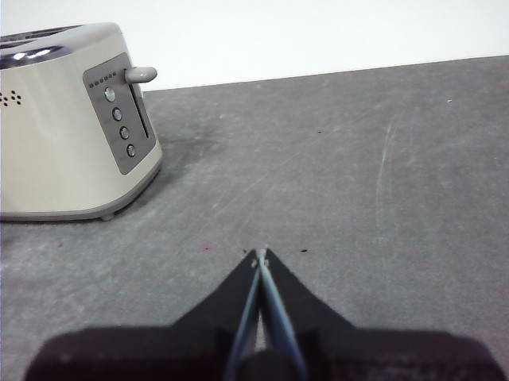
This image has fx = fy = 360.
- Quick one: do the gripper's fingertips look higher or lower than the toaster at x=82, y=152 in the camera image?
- lower
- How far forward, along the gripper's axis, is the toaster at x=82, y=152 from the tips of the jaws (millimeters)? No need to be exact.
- 228 mm
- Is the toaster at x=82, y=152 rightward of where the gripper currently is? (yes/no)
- no
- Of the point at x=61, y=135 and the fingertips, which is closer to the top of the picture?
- the point at x=61, y=135
